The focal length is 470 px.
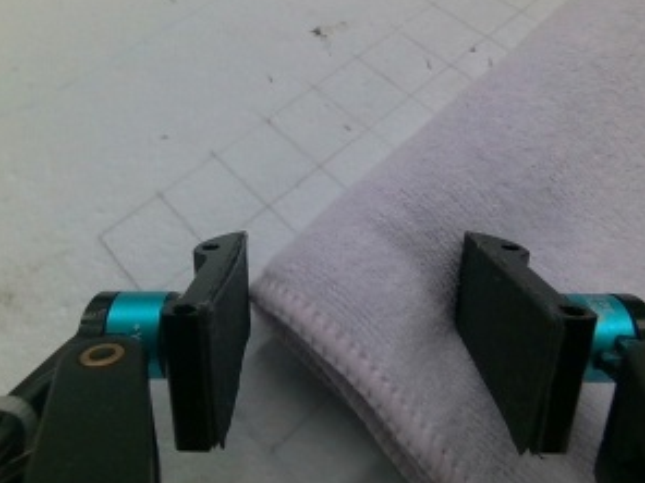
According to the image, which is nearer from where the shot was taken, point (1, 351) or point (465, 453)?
point (465, 453)

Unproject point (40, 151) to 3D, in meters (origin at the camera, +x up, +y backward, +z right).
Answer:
(0.027, -0.138, -0.084)

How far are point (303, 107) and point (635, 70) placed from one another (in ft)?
0.331

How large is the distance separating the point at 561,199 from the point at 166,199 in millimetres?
101

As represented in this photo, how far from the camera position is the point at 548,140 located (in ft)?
0.405

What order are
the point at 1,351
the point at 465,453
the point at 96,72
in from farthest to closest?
1. the point at 96,72
2. the point at 1,351
3. the point at 465,453

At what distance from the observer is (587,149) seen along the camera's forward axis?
12.4 cm

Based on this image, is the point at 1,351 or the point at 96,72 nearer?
the point at 1,351

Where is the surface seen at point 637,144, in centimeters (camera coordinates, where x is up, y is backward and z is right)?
(2.6, -12.8, 8.4)

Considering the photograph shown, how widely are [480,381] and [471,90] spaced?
0.086 m

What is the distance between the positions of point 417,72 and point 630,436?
12.2 cm

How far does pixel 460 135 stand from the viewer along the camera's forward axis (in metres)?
0.123

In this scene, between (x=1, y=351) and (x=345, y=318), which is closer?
(x=345, y=318)

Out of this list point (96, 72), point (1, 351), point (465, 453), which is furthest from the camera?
point (96, 72)

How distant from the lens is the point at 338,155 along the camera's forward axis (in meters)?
0.138

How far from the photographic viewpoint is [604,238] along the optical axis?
0.109 metres

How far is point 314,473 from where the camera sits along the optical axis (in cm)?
9.8

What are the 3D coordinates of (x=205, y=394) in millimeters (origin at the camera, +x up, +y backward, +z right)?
(-23, -70, -18)

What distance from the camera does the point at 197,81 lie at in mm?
152

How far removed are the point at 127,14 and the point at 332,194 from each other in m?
0.106

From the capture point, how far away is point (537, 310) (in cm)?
7.2

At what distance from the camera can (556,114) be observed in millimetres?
130
